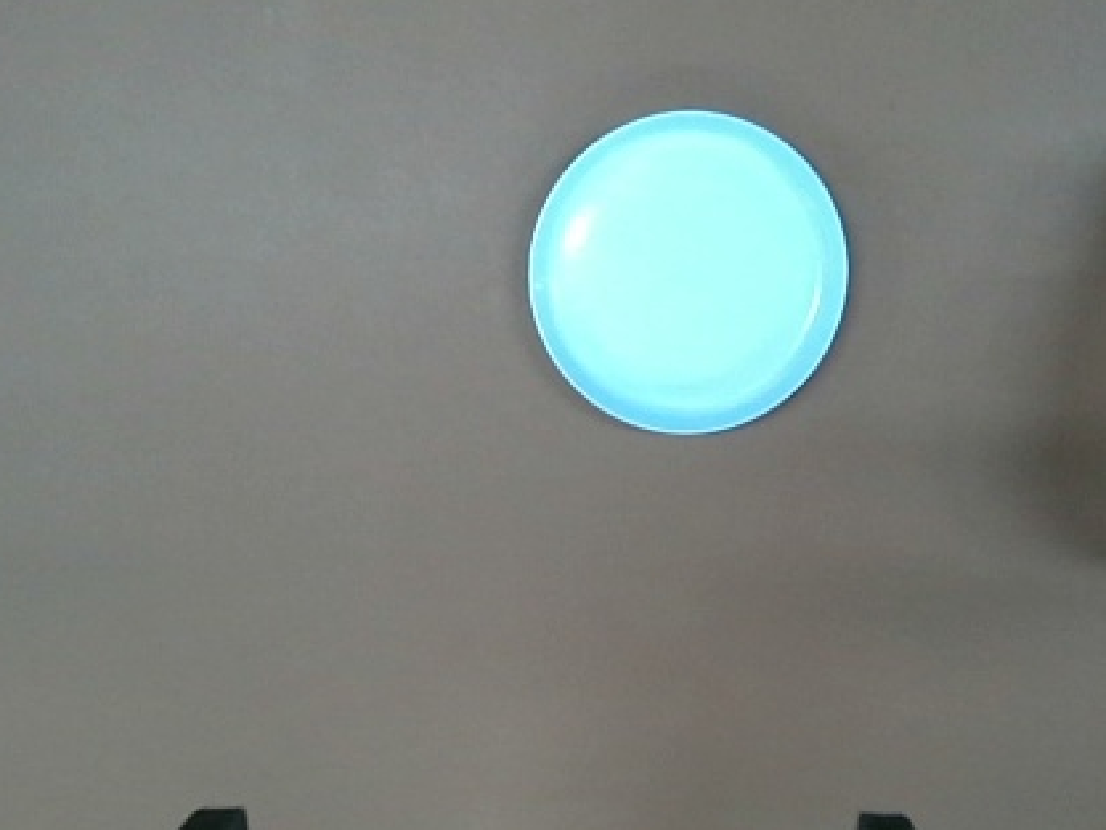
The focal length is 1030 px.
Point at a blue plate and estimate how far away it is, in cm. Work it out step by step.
Location: (688, 245)
Edge pixels: (689, 112), (689, 433)
Span in pixels = 433 - 112 = 321 px
Real span ≈ 18.6 cm
Distance = focal length × real span / span in pixels = 1030 × 18.6 / 321 = 59.7 cm
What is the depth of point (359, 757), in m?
0.685
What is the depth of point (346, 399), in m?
0.642
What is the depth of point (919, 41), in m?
0.588
